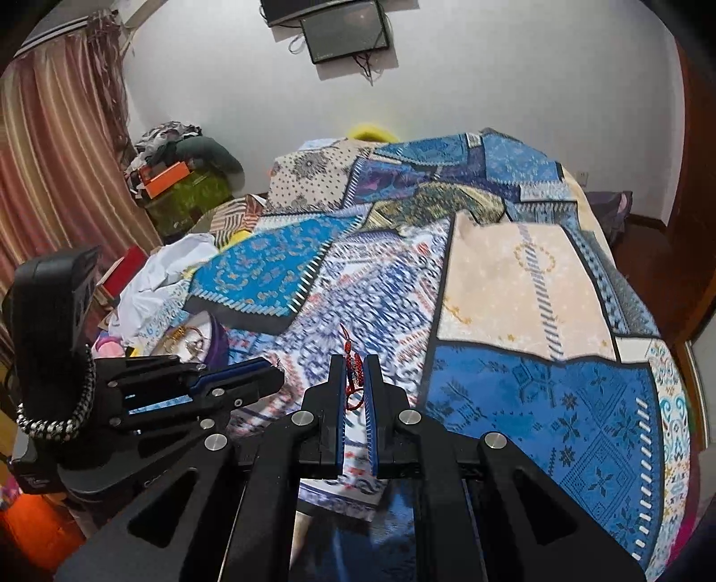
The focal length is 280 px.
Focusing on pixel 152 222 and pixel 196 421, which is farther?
pixel 152 222

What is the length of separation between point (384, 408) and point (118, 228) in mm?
2037

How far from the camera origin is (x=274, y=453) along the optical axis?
0.06 meters

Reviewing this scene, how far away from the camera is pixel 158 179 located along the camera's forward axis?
1.20 m

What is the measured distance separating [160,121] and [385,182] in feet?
6.53

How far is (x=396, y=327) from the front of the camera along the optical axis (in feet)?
0.71

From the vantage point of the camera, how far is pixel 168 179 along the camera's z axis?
1.24 meters

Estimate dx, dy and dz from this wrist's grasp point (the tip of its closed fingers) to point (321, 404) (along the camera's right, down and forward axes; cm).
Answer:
(-1.0, 0.0, -4.2)

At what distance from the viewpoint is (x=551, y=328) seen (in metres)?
0.19

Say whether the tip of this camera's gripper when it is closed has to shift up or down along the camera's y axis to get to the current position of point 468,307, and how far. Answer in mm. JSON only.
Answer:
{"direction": "up", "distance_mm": 27}

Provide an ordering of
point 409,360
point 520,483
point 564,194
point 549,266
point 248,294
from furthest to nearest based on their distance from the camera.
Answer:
point 564,194, point 248,294, point 549,266, point 409,360, point 520,483

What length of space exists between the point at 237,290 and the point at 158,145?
1.63 metres

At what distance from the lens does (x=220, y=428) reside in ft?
0.36

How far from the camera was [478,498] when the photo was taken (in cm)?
5.3

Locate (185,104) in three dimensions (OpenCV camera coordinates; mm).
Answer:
(-1119, -1318, 1302)

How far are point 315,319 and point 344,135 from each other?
144.9cm

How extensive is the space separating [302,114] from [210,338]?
149.4 cm

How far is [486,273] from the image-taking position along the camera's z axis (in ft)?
0.83

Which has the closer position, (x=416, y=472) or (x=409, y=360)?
(x=416, y=472)

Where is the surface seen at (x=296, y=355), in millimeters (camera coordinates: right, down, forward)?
(-41, 46, 212)

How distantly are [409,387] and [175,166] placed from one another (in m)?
1.69

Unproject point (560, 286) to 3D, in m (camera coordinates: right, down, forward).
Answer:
(0.213, -0.010, 0.220)

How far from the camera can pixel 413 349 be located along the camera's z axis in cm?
19.1

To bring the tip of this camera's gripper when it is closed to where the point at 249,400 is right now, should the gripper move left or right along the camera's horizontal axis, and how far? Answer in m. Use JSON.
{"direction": "left", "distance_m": 0.059}

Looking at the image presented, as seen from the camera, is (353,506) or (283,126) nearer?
(353,506)

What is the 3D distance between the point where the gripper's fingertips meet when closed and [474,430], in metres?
0.08

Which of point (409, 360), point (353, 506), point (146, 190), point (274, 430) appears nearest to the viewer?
point (274, 430)
